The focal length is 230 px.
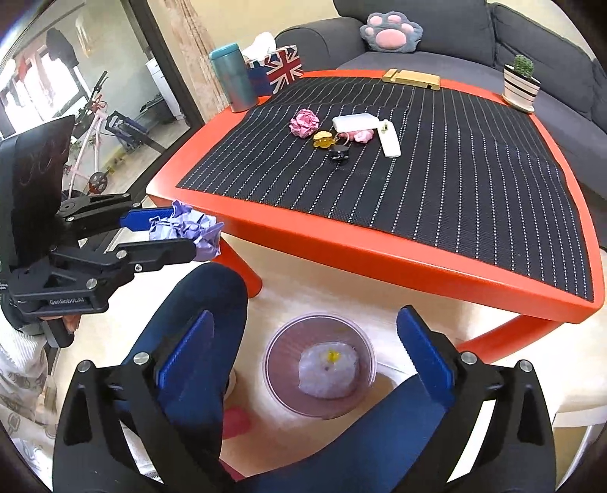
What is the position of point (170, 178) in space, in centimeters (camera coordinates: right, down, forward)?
(-23.1, -11.7, 34.7)

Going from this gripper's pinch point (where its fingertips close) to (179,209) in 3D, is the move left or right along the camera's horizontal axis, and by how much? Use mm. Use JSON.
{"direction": "left", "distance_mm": 90}

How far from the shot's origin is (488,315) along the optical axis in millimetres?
498

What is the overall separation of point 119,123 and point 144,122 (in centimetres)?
129.5

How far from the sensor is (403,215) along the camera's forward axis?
0.647 ft

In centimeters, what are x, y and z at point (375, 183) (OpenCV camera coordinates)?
(7.4, -6.4, 22.6)

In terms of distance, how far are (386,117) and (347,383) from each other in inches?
21.87

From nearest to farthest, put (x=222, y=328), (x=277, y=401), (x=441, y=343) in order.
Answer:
1. (x=441, y=343)
2. (x=222, y=328)
3. (x=277, y=401)

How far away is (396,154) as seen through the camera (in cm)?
24.1

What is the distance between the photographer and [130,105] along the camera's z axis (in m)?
1.840

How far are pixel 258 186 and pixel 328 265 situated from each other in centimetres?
12.2

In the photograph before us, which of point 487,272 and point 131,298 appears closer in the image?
point 487,272

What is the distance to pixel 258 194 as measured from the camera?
0.256 m

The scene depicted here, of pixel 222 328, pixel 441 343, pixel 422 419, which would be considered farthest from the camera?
pixel 222 328

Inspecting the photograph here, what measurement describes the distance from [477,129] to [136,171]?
2211mm

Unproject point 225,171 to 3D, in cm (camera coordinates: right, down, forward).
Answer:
(-10.8, -10.3, 30.3)

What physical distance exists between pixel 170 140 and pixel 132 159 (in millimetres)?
548

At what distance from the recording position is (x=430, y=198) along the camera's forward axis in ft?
0.661

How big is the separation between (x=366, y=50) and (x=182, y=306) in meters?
1.209

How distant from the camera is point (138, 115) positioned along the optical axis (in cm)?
198.7

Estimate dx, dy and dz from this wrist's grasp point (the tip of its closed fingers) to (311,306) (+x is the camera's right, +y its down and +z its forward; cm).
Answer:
(2.2, 14.0, 53.2)

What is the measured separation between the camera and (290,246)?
237 mm

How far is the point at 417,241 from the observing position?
0.180m

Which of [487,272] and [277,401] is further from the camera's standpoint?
[277,401]

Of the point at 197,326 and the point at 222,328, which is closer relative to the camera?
the point at 197,326

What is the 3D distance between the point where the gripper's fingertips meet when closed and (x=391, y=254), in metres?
0.092

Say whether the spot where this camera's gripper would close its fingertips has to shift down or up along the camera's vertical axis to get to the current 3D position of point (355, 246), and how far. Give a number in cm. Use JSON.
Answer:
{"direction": "up", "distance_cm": 3.6}
